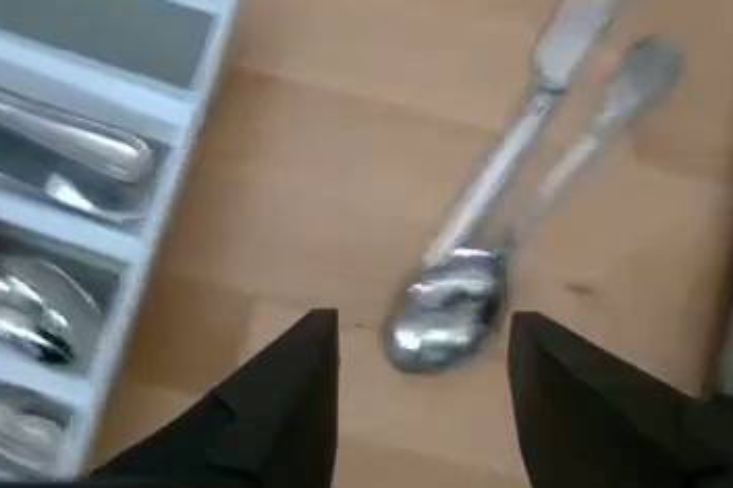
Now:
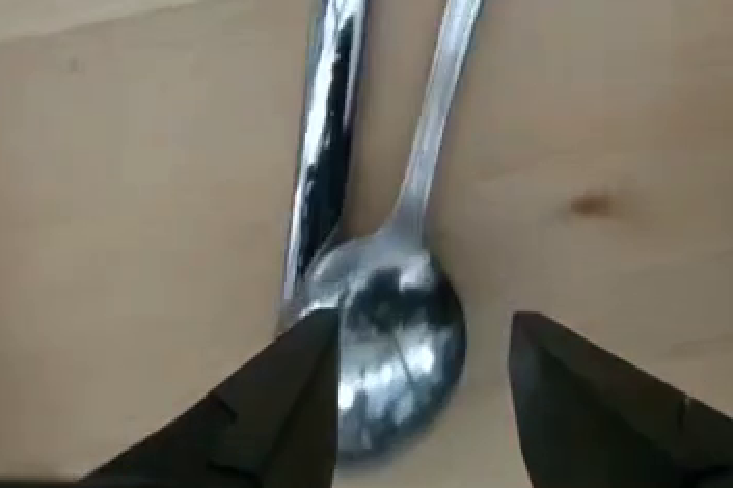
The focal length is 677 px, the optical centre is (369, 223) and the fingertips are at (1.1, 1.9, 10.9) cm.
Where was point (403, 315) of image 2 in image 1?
[464, 305]
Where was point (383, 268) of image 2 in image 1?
[465, 281]
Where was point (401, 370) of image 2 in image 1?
[446, 337]
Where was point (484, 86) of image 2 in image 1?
[552, 215]
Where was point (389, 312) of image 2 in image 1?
[457, 302]
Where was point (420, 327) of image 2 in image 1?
[469, 317]
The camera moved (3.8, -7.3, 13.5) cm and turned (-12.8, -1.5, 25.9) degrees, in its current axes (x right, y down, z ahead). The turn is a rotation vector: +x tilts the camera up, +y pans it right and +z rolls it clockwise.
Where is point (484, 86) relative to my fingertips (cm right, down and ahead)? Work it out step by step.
In image 1: (552, 215)
Lens distortion: small
Corrected for the turn = (552, 215) rotated by (12.8, 1.5, -25.9) degrees = (521, -23)
Shift in y = -23 - 86 = -109 px
Pixels from centre = -23 - 223 = -246 px
Depth = (focal length * move down - pixels from centre * move ahead) / shift = (677 * (-7.3) - (-246) * 13.5) / (-109) = (-4942.1 - (-3321)) / (-109) = -1621.1 / (-109) = 14.9 cm
Right of the camera = (x - centre x) * depth / focal length = (484 - 369) * 14.9 / 677 = 2.5 cm
Down from the camera = (y - centre y) * depth / focal length = (86 - 223) * 14.9 / 677 = -3.0 cm
From the fingertips = (right, down, depth) - fingertips = (2.5, -3.0, 14.9) - (1.1, 1.9, 10.9) = (1.4, -4.9, 4.0) cm
Between the fingers? no
